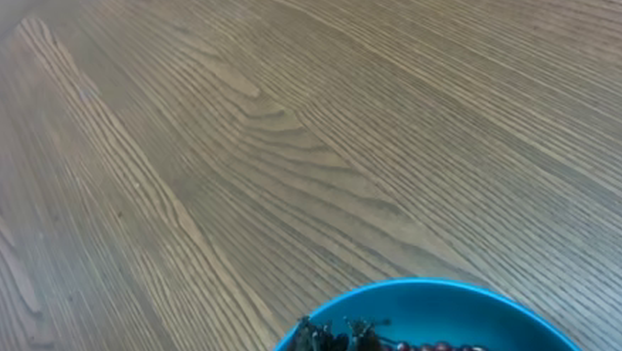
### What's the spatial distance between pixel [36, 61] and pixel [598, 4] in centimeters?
66.1 centimetres.

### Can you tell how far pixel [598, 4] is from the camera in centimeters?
32.4 centimetres.

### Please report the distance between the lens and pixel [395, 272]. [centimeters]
30.7 centimetres.

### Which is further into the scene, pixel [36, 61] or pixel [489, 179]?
Pixel [36, 61].

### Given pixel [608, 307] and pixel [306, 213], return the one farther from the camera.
Pixel [306, 213].

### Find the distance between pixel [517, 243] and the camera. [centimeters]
28.0 centimetres.

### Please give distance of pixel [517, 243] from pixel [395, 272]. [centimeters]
8.1 centimetres.

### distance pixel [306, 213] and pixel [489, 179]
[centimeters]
13.8 centimetres.

